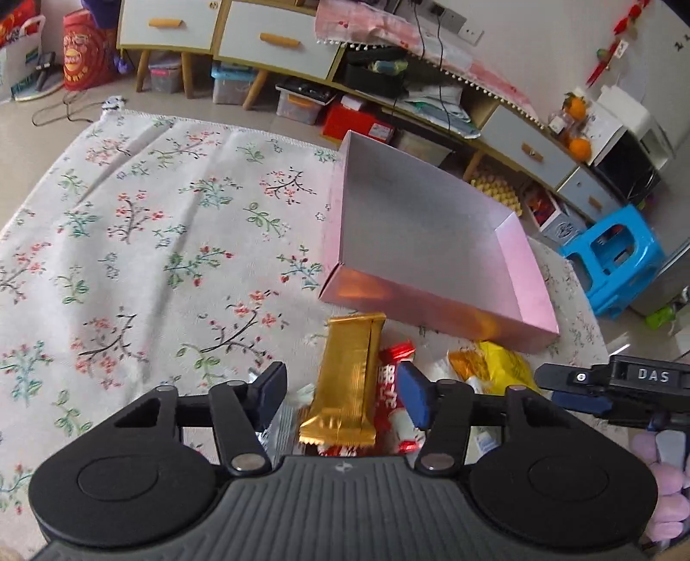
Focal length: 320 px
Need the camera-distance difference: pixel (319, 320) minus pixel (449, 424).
approx. 12.0 cm
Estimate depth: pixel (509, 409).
approx. 7.8 cm
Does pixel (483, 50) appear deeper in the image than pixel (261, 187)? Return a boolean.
true
